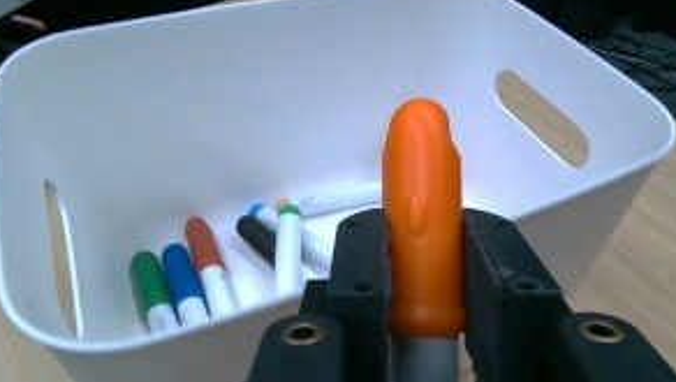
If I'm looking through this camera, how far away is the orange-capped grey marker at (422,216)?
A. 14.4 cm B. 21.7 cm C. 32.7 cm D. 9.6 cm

D.

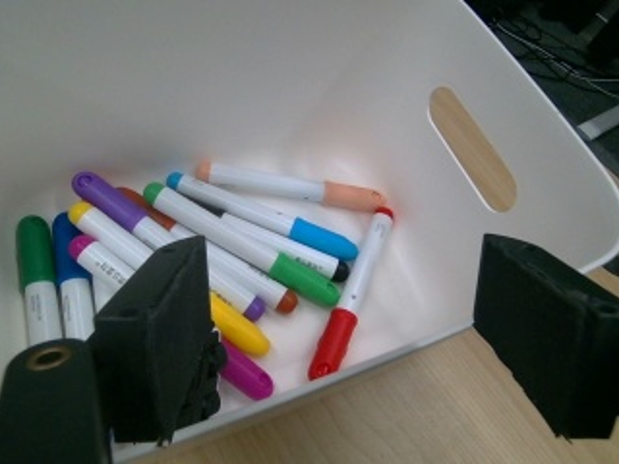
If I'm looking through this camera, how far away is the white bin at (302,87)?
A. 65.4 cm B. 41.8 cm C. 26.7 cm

C.

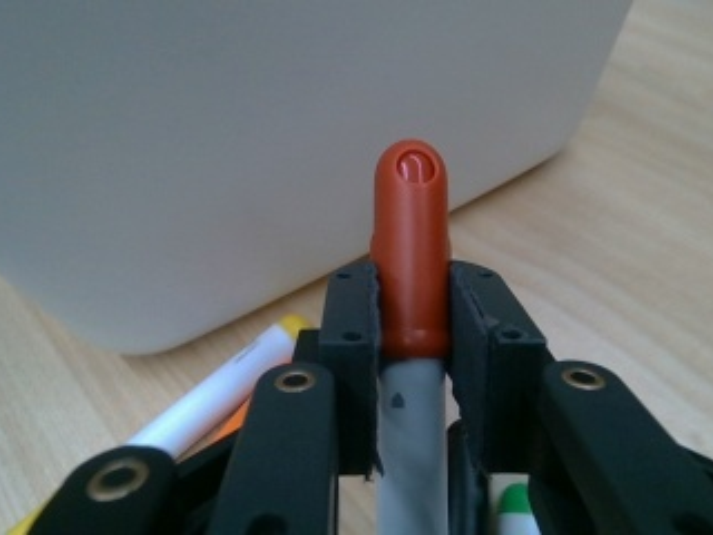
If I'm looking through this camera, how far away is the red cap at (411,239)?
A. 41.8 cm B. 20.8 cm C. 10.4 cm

C.

